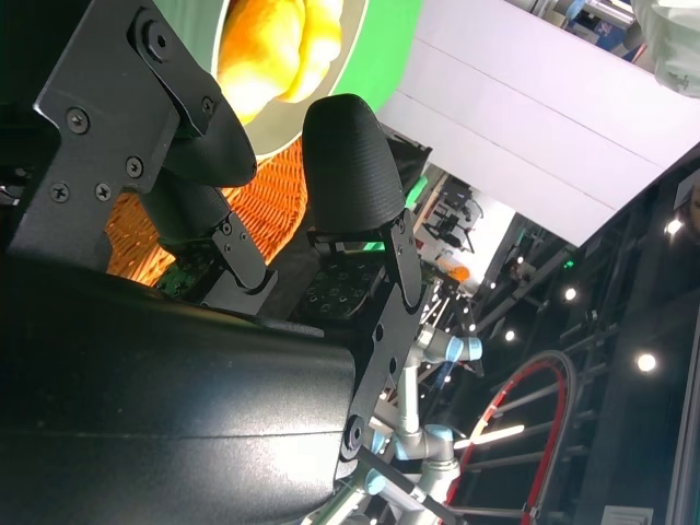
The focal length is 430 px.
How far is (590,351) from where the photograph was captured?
12.053ft

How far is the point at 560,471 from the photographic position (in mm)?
3255

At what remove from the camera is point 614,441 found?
9.270ft

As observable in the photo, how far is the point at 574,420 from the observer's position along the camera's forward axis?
3382 mm

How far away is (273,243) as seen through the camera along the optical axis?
537 millimetres

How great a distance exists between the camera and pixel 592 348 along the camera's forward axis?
12.019 feet

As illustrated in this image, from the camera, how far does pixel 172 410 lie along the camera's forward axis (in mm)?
57

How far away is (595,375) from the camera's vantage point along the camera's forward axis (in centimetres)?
345.6

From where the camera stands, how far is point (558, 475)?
10.622 feet
